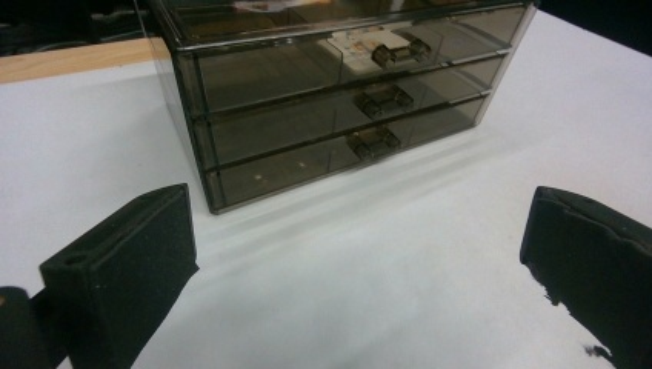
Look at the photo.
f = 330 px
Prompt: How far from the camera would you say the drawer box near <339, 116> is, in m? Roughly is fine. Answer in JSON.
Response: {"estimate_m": 0.20}

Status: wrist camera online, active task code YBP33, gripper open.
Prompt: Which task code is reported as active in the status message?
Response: The active task code is YBP33.

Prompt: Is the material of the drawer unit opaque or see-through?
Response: The material of the drawer unit is see-through.

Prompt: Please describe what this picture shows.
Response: The picture shows a tinted plastic unit with three drawers standing on a white surface, with two dark gripper fingers in the foreground.

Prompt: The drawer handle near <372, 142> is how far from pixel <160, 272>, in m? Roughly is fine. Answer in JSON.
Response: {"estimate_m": 0.18}

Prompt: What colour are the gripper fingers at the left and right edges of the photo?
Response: The gripper fingers are black.

